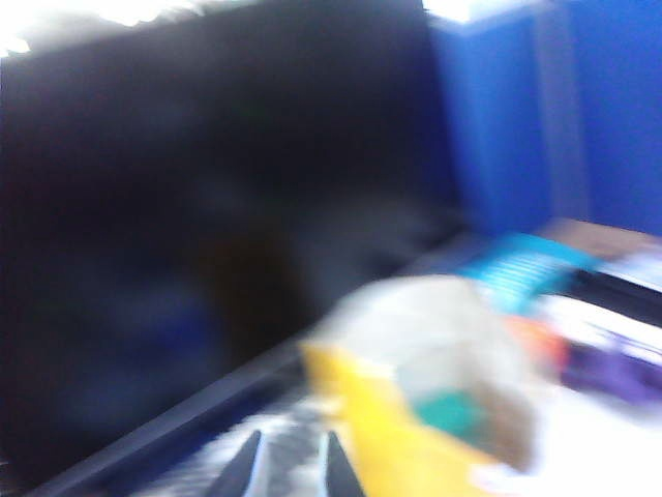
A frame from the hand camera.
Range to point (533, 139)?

85.9 cm

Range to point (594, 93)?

79.4 cm

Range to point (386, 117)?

53.6 cm

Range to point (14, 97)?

34.6 cm

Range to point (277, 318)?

51.7 cm

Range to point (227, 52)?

42.2 cm

